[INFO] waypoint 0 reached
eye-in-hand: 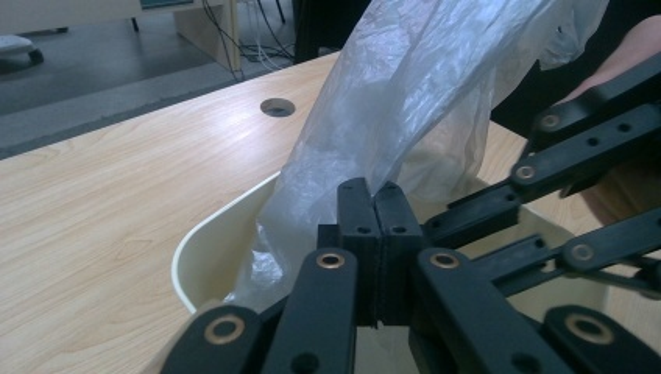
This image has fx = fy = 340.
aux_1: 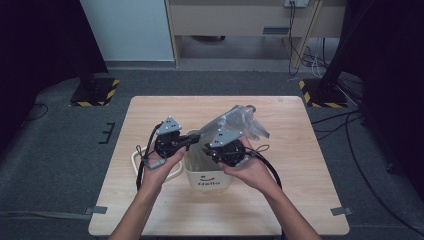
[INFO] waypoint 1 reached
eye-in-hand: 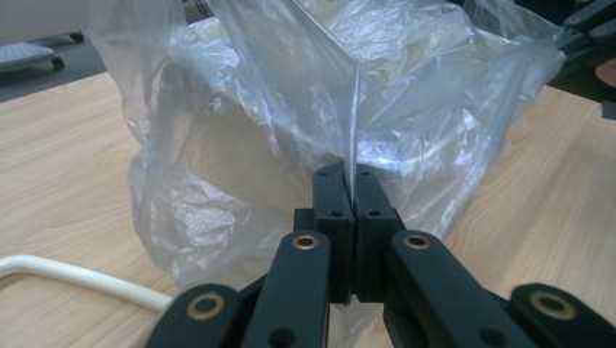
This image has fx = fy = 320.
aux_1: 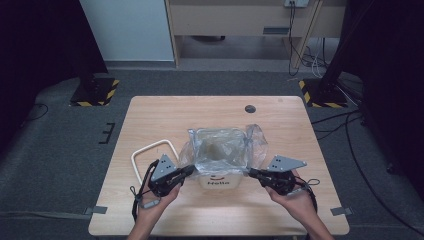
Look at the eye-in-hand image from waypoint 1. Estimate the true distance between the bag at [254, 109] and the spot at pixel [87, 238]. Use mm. 205 millimetres
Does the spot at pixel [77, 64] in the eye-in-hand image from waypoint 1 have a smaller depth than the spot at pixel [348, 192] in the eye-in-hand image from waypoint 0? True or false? false
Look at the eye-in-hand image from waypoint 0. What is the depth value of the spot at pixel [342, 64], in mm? 138 millimetres
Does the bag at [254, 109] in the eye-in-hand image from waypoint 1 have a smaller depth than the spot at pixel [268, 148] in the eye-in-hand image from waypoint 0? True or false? true
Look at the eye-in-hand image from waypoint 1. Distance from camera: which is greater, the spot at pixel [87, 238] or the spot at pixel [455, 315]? the spot at pixel [87, 238]
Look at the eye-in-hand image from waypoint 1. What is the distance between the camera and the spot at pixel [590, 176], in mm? 321 millimetres
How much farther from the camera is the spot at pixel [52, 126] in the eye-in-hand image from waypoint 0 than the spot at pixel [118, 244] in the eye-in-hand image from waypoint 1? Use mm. 979 millimetres
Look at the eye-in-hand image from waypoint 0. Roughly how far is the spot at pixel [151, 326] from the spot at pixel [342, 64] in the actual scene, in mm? 236 millimetres
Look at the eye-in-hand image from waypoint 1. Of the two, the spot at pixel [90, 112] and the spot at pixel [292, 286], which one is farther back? the spot at pixel [90, 112]
